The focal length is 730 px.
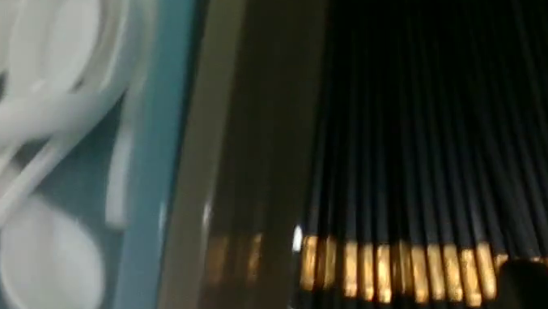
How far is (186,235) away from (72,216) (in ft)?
0.343

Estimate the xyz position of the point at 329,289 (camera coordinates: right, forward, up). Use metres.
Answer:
(0.025, 0.326, -0.060)

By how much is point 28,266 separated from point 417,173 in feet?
0.574

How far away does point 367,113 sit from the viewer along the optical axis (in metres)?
0.344

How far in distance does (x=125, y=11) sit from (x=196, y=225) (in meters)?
0.126

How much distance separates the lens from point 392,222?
332 millimetres

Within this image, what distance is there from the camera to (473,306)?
31.2 cm

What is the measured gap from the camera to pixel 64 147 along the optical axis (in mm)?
340

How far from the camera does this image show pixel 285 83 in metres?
0.322

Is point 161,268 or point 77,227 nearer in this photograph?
point 161,268

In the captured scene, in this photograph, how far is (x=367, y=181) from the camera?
13.16 inches

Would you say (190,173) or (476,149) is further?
(476,149)

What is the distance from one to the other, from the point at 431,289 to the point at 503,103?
0.302 ft

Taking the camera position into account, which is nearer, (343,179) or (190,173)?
(190,173)

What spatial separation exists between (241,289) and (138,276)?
1.85 inches

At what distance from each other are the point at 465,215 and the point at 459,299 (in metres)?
0.037

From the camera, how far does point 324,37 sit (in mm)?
360

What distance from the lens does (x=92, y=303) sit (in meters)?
0.317

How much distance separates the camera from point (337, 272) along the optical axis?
1.078 feet

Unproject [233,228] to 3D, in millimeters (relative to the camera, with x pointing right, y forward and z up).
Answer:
(-15, 275, -27)

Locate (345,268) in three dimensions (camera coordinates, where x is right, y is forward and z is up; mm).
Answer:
(32, 327, -51)
